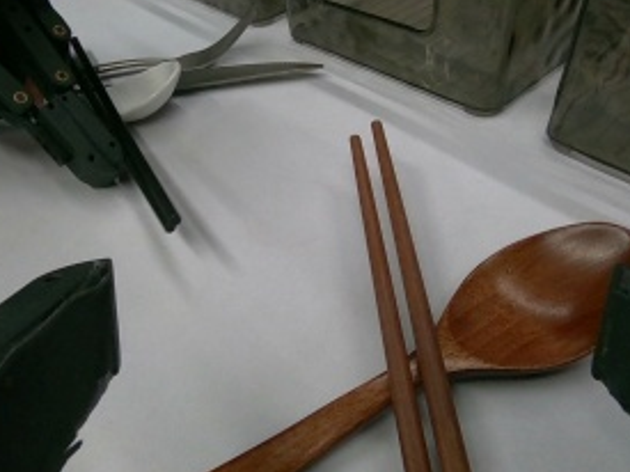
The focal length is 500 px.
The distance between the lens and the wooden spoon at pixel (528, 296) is 15.0 centimeters.
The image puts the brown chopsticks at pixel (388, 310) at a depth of 14.6 centimeters.
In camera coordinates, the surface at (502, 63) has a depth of 21.6 centimeters.
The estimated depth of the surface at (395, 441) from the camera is 13.8 centimeters.
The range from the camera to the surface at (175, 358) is 16.5 centimeters.
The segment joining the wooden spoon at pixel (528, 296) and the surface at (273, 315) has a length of 8.2 centimeters.
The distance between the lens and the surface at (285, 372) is 15.6 centimeters.
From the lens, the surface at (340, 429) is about 13.3 centimeters away.
